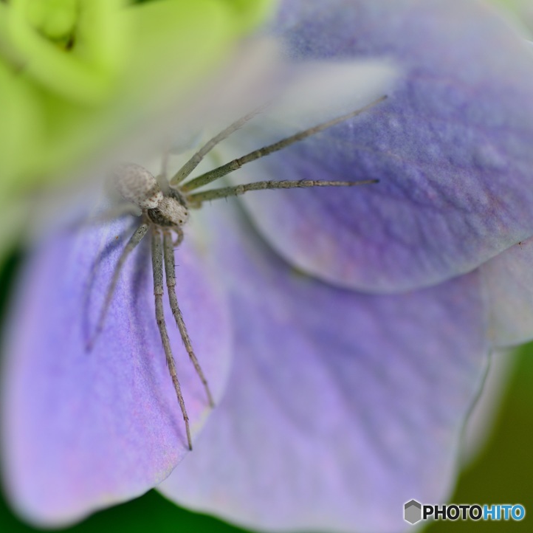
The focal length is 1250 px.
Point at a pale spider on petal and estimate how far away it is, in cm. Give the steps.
Pixel: (175, 214)
Opposite edges: (90, 347), (262, 108)
Size in pixels = sqrt((262 - 90)^2 + (347 - 108)^2) = 294 px
Actual size ≈ 1.8 cm
Distance = focal length * actual size / size in pixels = 1250 * 1.8 / 294 = 7.7 cm
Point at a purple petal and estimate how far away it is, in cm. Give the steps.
Pixel: (104, 387)
Opposite edges: (50, 523), (148, 238)
Size in pixels = sqrt((148 - 50)^2 + (523 - 238)^2) = 301 px
Actual size ≈ 2.0 cm
Distance = focal length * actual size / size in pixels = 1250 * 2.0 / 301 = 8.3 cm
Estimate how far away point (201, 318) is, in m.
0.086
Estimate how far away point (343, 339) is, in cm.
9.3
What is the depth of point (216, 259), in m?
0.090
